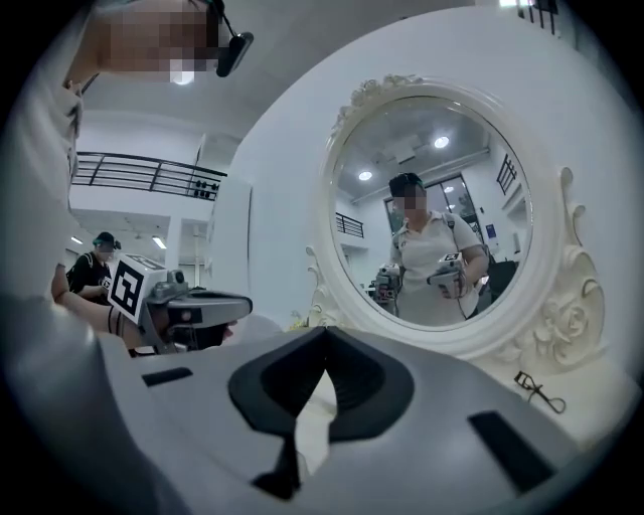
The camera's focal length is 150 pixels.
Compute the depth of the spot at pixel x=314, y=199 in camera coordinates. Answer in metres. Number only.
Answer: 0.451
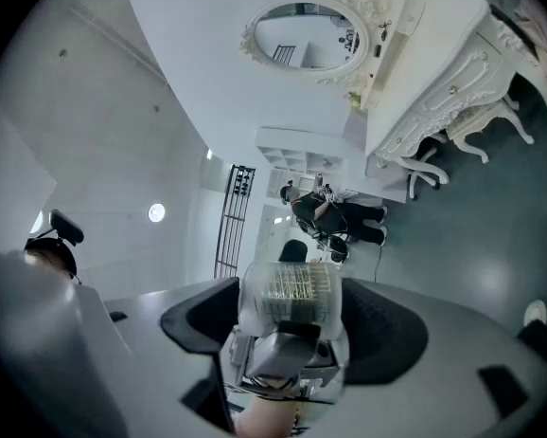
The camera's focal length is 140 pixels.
Compute the depth of the spot at pixel x=304, y=87 in camera coordinates. Answer in metres. Number only.
Answer: 0.788
